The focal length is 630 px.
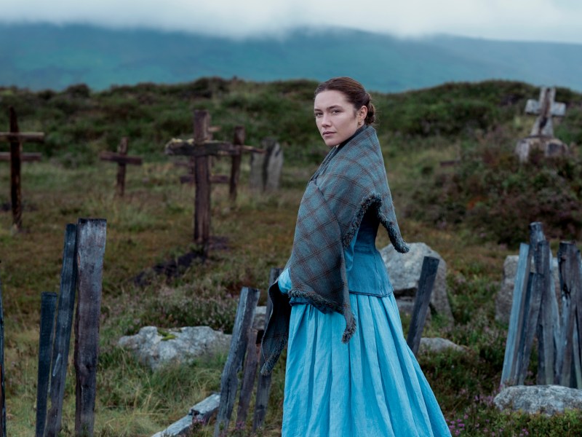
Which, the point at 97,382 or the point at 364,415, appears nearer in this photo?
the point at 364,415

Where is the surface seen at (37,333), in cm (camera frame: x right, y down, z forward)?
(-256, 116, 639)

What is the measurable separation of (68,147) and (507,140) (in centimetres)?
1547

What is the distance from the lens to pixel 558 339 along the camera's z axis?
512 cm

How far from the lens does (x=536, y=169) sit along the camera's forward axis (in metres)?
12.9

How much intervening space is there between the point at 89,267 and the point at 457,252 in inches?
297

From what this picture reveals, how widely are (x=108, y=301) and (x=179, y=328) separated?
71.0 inches

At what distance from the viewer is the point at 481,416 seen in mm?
4322

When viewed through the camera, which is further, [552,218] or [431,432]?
[552,218]

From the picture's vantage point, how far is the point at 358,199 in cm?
288

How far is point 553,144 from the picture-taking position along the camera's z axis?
45.9 feet

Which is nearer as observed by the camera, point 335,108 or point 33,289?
point 335,108

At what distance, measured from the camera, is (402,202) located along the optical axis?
49.3 ft

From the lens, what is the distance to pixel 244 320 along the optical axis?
4.07m

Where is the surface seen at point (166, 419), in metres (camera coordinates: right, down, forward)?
(-0.90, 1.45, 4.56)

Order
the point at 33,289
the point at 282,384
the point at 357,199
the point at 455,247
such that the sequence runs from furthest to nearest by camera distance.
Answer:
the point at 455,247
the point at 33,289
the point at 282,384
the point at 357,199

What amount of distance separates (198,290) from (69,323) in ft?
12.5

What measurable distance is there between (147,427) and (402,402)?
7.00 feet

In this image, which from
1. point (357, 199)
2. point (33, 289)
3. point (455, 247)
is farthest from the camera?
point (455, 247)

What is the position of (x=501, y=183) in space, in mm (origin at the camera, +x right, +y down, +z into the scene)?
(4298, -720, 12847)

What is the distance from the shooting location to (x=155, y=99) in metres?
30.4

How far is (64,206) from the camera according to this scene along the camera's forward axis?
43.5ft

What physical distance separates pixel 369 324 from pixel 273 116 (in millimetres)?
25072
